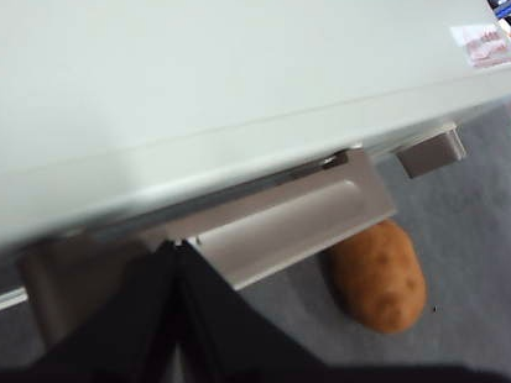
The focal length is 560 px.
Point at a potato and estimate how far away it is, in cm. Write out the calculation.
Pixel: (376, 269)
Edges: (345, 298), (418, 263)
Size in pixels = √((418 - 345)² + (298 - 263)²) = 81 px
Physical size ≈ 5.9 cm
Depth = focal length · physical size / size in pixels = 560 · 5.9 / 81 = 40.8 cm
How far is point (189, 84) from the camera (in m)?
0.148
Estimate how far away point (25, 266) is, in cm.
12.2
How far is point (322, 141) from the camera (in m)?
0.170
